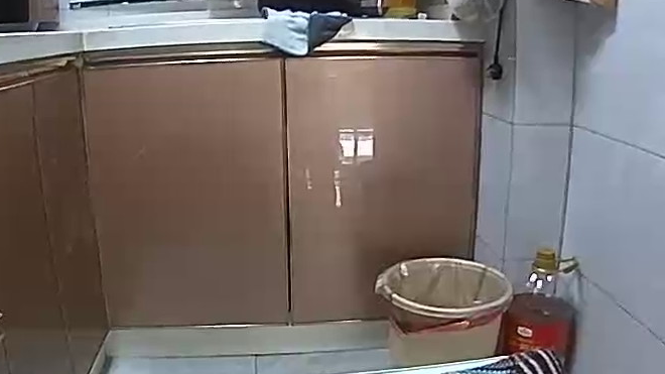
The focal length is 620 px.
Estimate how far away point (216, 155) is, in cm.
137.2
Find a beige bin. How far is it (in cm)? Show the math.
Position in the image: (431, 310)
Edge pixels: (390, 316), (510, 301)
Size in pixels = sqrt((510 - 390)^2 + (316 - 301)^2) = 121 px
Actual size ≈ 23.8 cm
Distance from the camera = focal length * actual size / size in pixels = 620 * 23.8 / 121 = 122.0 cm
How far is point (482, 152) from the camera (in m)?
1.39
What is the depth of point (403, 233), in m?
1.45
